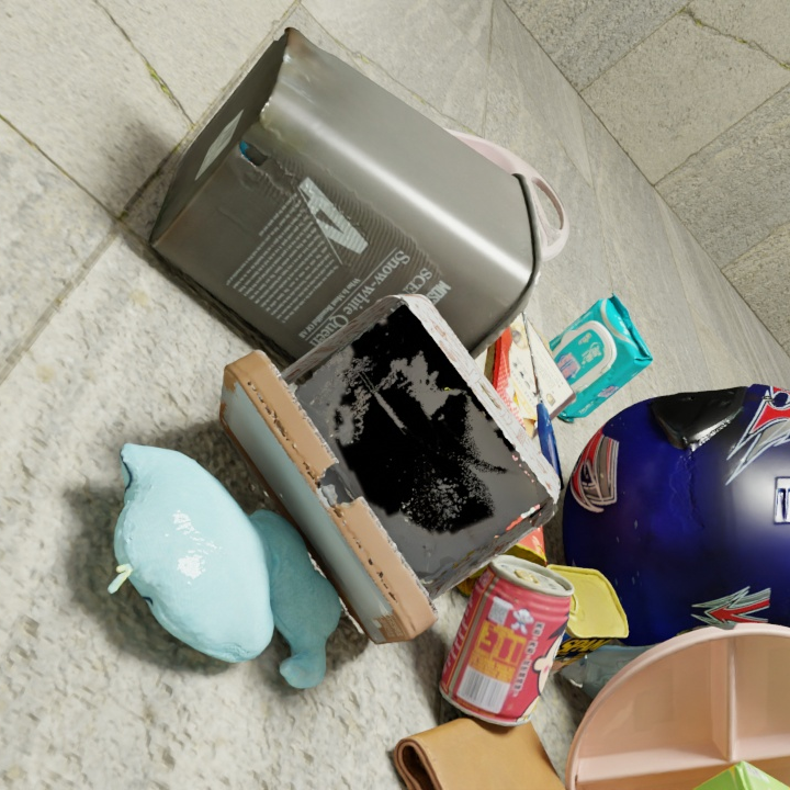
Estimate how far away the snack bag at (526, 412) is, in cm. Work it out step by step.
Opposite edges: (497, 339), (470, 592)
Real span across the view: about 20.3 cm
Apparent span = sqrt((497 - 470)^2 + (592 - 339)^2) = 254 px
Focal length: about 1010 px
Depth = focal length * real span / apparent span = 1010 * 20.3 / 254 = 80.7 cm
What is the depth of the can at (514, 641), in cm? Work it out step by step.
Opposite edges: (535, 563), (476, 718)
Real span across the view: about 10.9 cm
Apparent span = sqrt((535 - 476)^2 + (718 - 563)^2) = 166 px
Depth = focal length * real span / apparent span = 1010 * 10.9 / 166 = 66.3 cm
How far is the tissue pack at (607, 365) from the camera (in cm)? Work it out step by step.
Opposite edges: (557, 418), (646, 345)
Real span across the view: about 13.1 cm
Apparent span = sqrt((646 - 557)^2 + (418 - 345)^2) = 115 px
Depth = focal length * real span / apparent span = 1010 * 13.1 / 115 = 115.1 cm
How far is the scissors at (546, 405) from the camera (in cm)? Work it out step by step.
Opposite edges: (526, 315), (561, 479)
Real span across the view: about 15.1 cm
Apparent span = sqrt((561 - 526)^2 + (479 - 315)^2) = 168 px
Depth = focal length * real span / apparent span = 1010 * 15.1 / 168 = 90.8 cm
